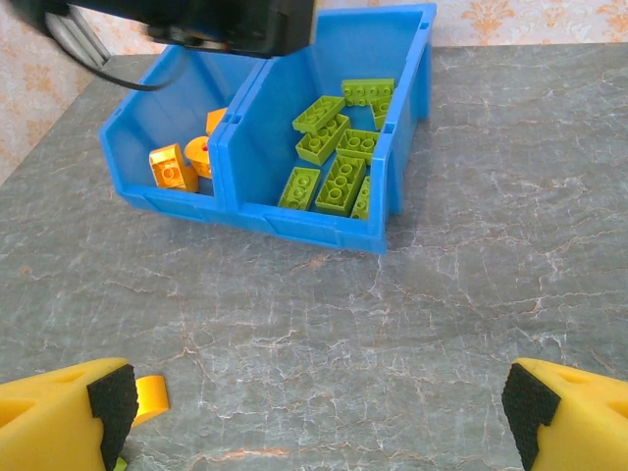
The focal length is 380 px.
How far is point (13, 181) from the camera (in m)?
0.587
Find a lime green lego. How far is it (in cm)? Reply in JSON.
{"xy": [297, 196], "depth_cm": 40.8}
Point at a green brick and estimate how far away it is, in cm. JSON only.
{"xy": [312, 120], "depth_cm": 43.1}
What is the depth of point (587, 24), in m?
0.438
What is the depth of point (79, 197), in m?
0.525
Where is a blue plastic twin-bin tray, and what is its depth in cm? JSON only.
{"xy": [363, 43], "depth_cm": 42.0}
